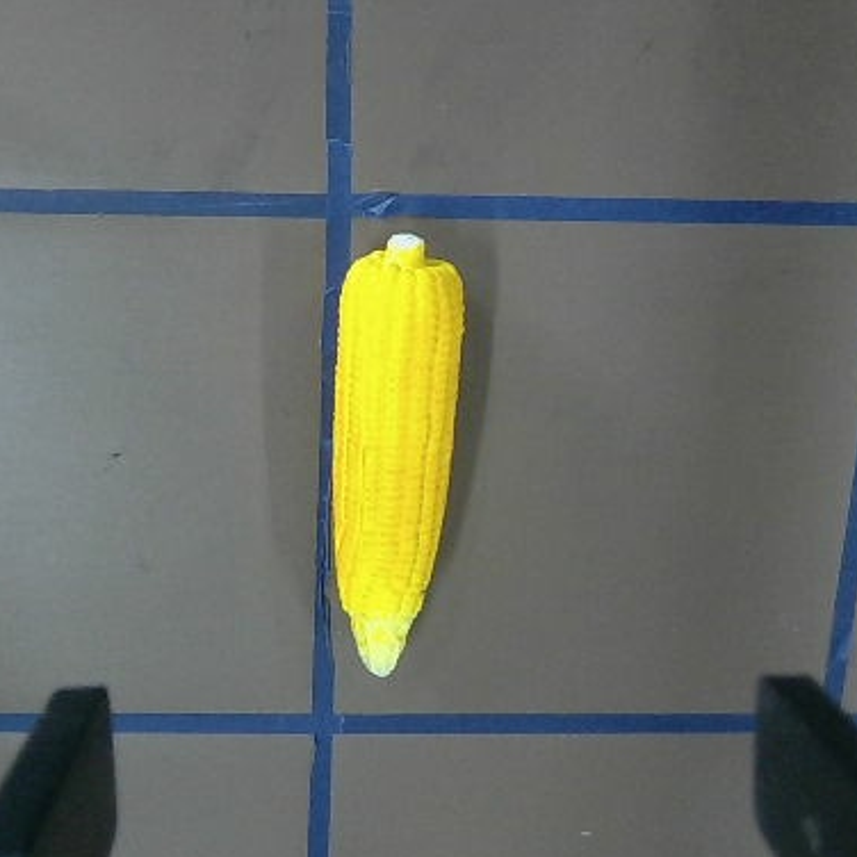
The up/down offset of the corn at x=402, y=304 from the tool axis, in the gripper's frame, is 4.1 cm up.
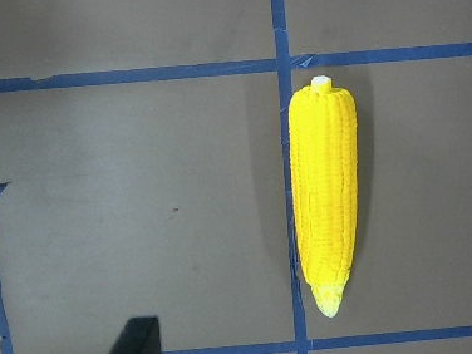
The up/down offset of the corn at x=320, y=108 from the tool axis, in the gripper's frame, is 3.8 cm up.
